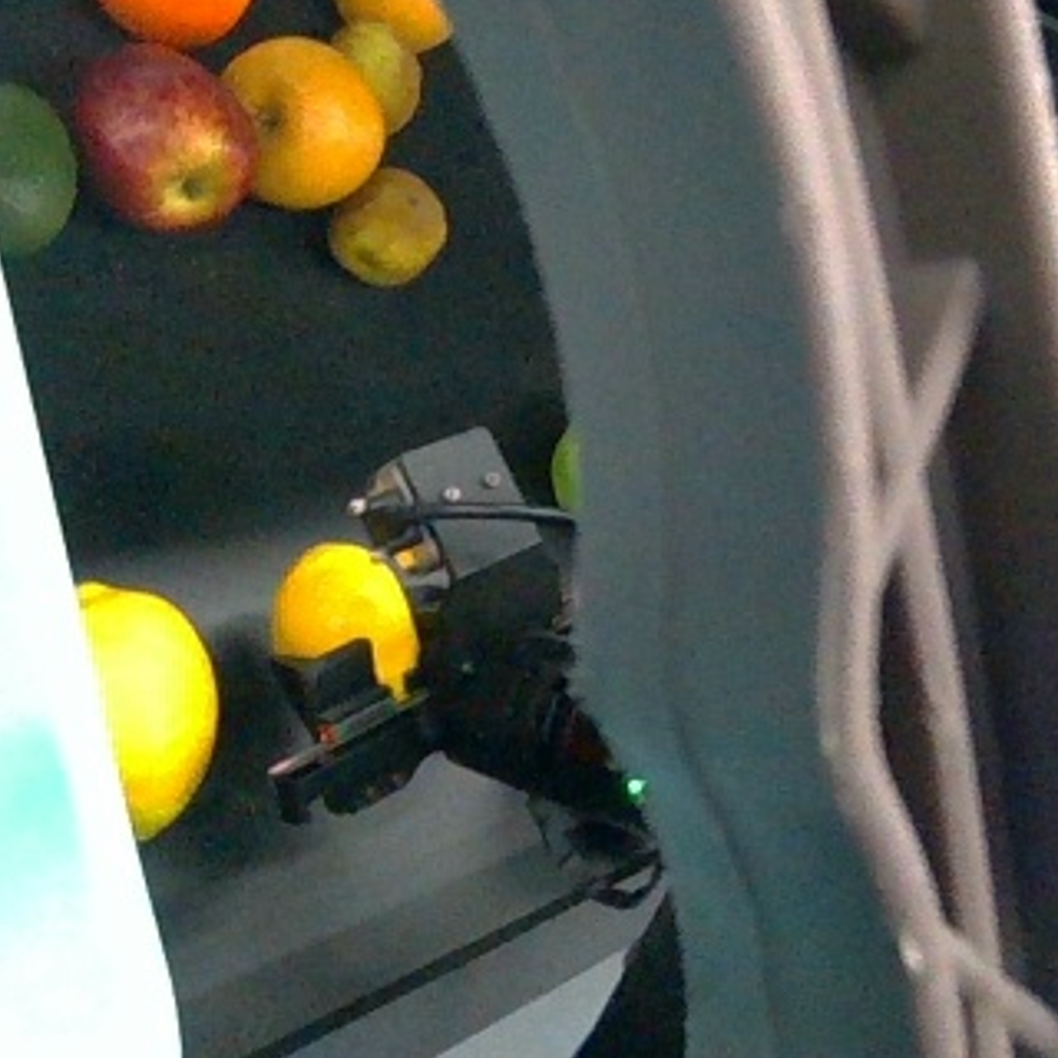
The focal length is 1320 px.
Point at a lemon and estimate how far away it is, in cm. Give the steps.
Location: (150, 659)
Opposite edges: (134, 588), (185, 804)
Apparent size = sqrt((185 - 134)**2 + (804 - 588)**2) = 222 px
Physical size ~ 7.6 cm
Depth = focal length * physical size / apparent size = 1320 * 7.6 / 222 = 45.2 cm
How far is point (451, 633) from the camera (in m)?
0.46
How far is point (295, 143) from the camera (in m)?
0.61
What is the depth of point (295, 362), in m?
0.63
